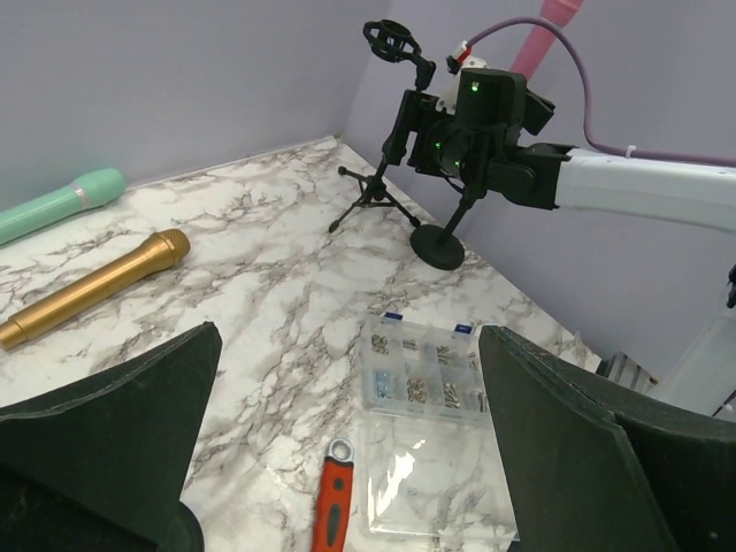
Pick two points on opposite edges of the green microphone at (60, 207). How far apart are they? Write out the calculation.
True size ≈ 3.5 cm
Opposite edges: (54, 191), (64, 218)
Size in the image = √((64 - 54)² + (218 - 191)²) = 29 px
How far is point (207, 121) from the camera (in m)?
0.71
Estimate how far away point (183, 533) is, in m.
0.40
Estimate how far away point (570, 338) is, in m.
0.84
